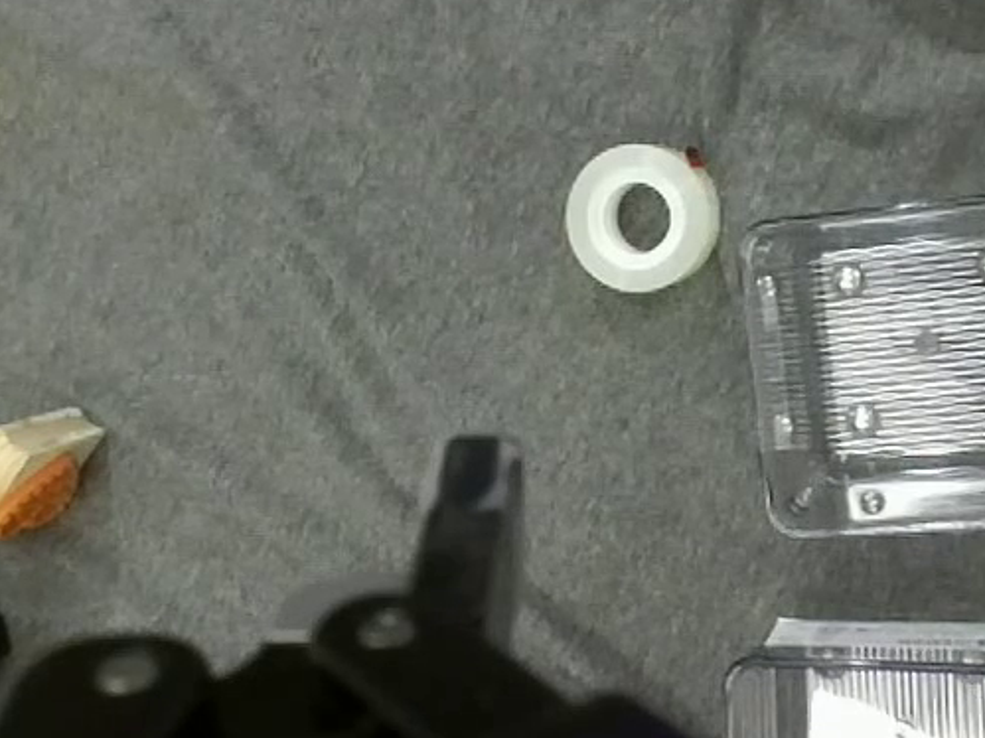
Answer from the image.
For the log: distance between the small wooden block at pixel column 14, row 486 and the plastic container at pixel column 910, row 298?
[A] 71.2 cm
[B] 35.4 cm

B

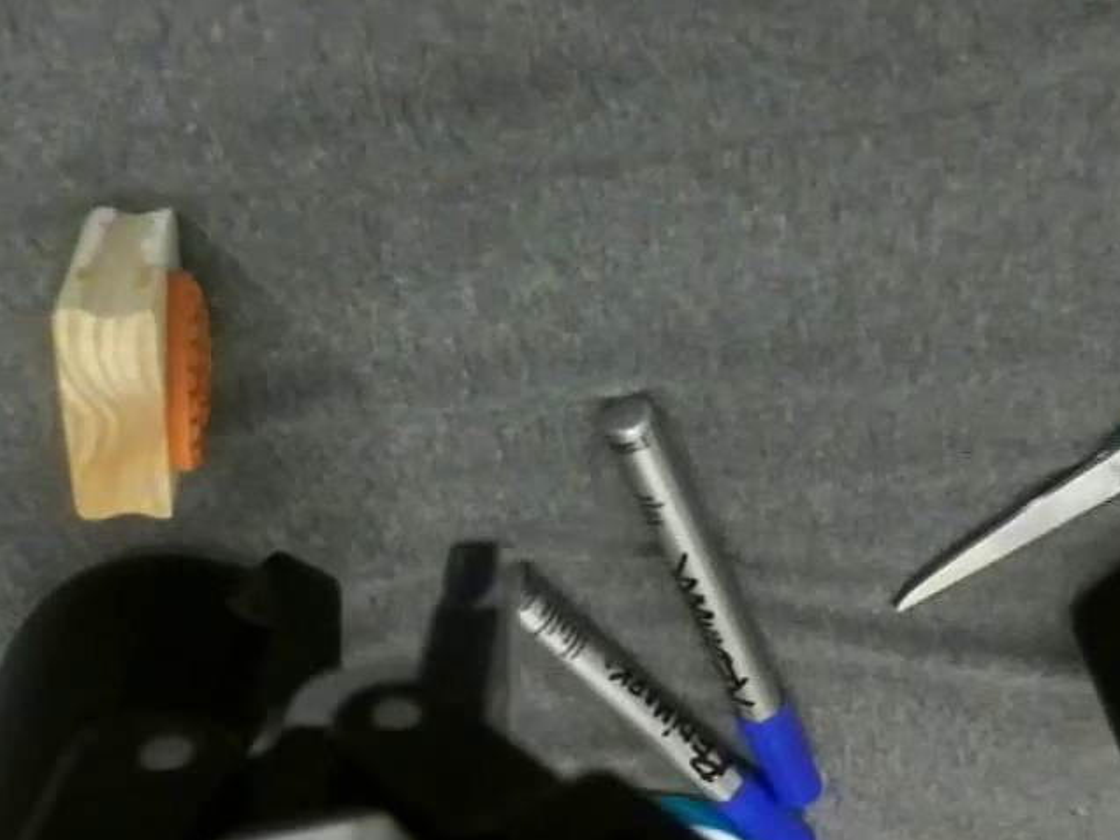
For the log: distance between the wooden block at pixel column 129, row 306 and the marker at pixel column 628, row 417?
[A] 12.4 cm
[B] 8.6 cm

A

